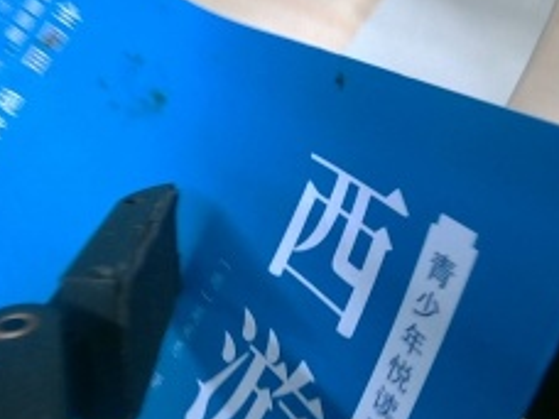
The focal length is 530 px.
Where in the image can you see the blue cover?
(239, 143)

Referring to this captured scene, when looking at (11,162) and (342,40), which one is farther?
(342,40)

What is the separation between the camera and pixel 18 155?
0.407 feet

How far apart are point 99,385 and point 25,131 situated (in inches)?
3.07

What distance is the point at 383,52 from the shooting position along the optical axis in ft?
0.886

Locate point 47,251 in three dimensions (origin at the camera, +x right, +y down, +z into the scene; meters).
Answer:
(-0.058, 0.010, 0.132)

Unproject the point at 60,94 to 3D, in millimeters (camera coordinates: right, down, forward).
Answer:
(-52, -27, 124)

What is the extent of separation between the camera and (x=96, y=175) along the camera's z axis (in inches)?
4.94

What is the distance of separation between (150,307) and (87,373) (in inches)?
0.49

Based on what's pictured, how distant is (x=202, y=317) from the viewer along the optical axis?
0.398 feet

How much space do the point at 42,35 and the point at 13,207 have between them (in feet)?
0.136

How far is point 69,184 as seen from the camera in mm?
125

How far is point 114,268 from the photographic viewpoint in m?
0.069

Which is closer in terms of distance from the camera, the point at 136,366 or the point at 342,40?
the point at 136,366

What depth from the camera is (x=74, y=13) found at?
4.88 inches

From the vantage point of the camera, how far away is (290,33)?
0.284 meters

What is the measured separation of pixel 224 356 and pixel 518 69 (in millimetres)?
213

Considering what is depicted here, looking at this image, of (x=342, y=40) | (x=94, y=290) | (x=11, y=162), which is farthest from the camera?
(x=342, y=40)
